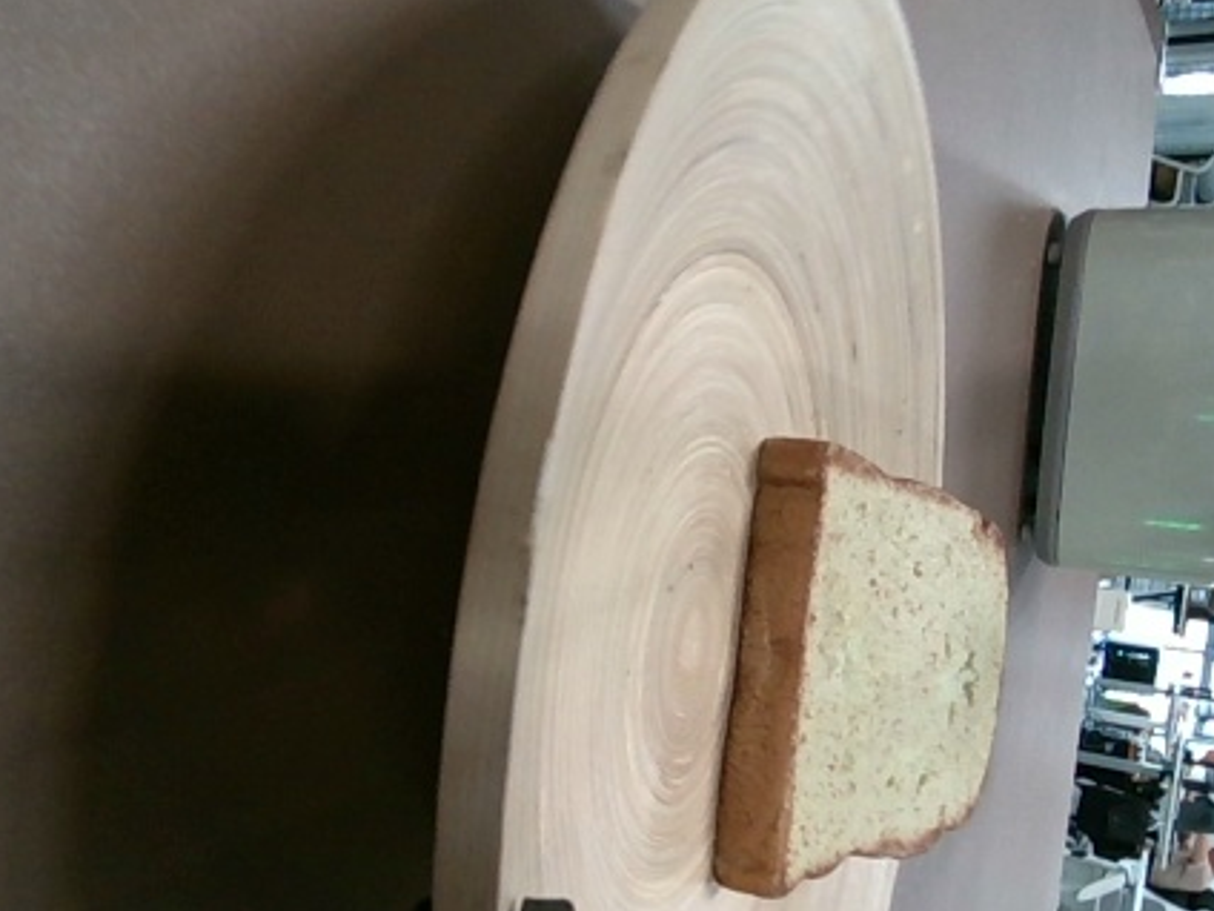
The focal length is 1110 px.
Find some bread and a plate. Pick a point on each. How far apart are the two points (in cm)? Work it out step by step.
Bread: pixel (874, 663), depth ≈ 29.9 cm
Plate: pixel (702, 362), depth ≈ 23.1 cm
Gap in the image plane ≈ 8.9 cm
Depth gap = 29.9 − 23.1 = 6.8 cm
Total distance = √(gap in the image plane² + depth gap²) = √(8.9² + 6.8²) = 11.2 cm
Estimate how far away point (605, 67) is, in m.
0.230
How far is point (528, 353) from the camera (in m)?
0.129
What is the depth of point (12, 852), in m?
0.133
